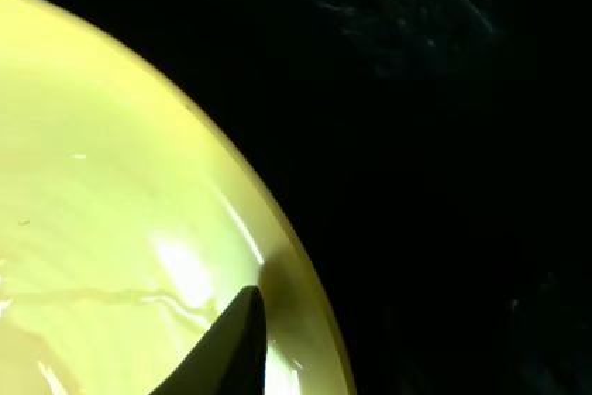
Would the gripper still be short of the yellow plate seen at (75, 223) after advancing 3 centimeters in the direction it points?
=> No
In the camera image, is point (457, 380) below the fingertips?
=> Yes
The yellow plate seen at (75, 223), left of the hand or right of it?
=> left
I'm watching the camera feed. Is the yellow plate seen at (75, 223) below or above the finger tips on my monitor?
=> Above
